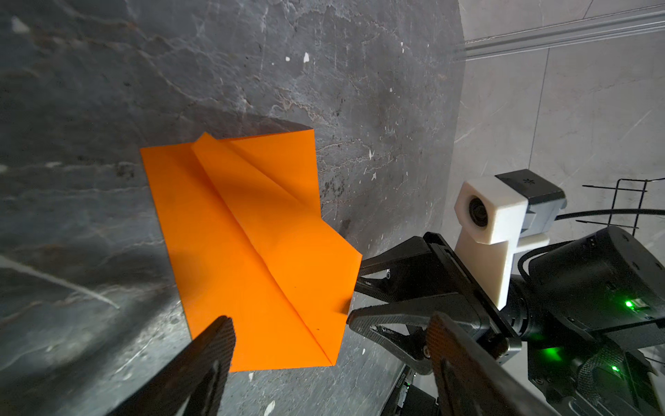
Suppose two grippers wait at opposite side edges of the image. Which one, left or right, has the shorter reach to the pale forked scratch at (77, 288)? left
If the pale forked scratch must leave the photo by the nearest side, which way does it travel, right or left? left
